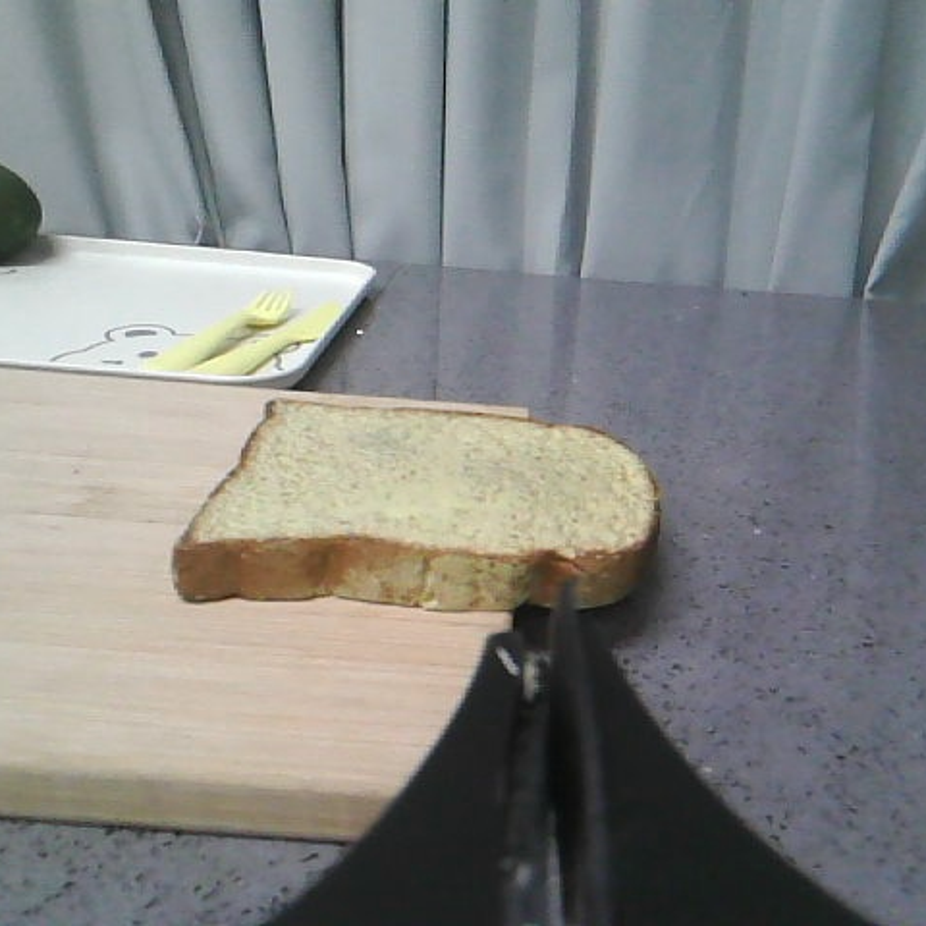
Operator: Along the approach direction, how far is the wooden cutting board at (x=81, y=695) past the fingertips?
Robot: 9.5 centimeters
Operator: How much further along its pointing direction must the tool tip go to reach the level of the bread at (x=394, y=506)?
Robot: 17.0 centimeters
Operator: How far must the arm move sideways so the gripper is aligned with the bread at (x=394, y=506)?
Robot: 4.6 centimeters left
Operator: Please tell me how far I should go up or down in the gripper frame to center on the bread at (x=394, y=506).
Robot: 5.2 centimeters down
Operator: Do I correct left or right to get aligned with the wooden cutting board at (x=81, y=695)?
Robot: left
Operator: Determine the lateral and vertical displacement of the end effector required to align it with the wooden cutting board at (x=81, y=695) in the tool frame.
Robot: 11.1 centimeters left, 6.7 centimeters down
